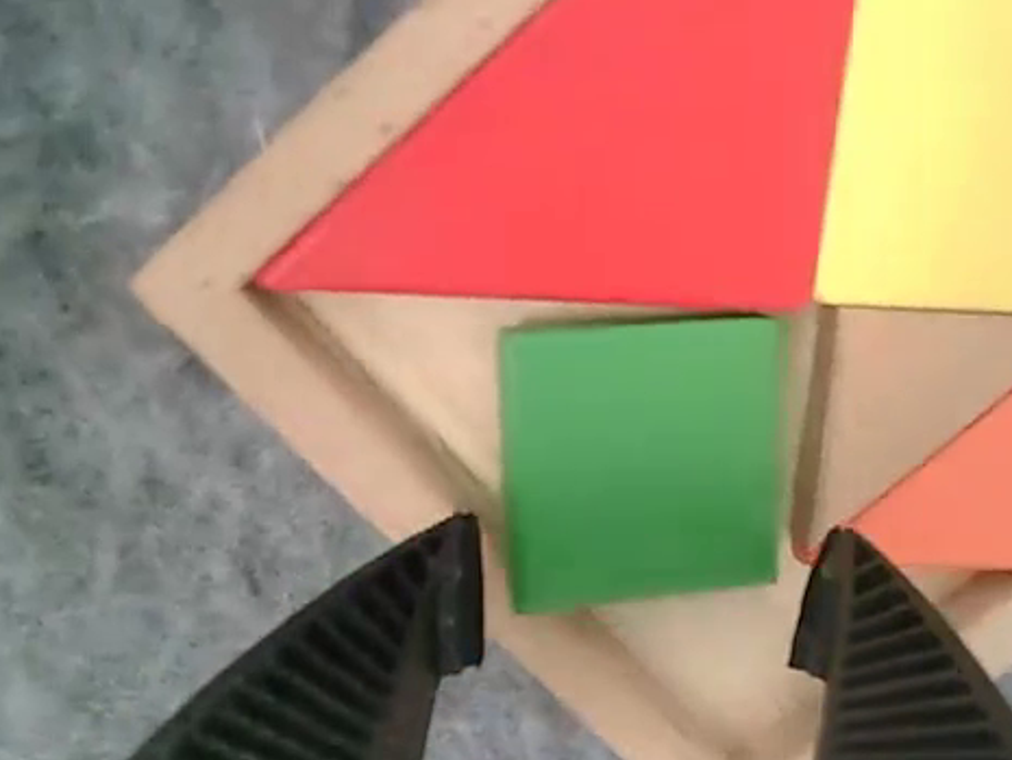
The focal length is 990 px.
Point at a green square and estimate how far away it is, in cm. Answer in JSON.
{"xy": [638, 427], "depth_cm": 13.5}
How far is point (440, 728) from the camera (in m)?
0.15
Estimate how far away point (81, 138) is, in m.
0.13
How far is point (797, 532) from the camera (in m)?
0.15
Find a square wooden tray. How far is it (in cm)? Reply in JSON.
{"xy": [377, 384], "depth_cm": 13.8}
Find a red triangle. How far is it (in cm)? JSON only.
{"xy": [634, 153], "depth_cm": 12.5}
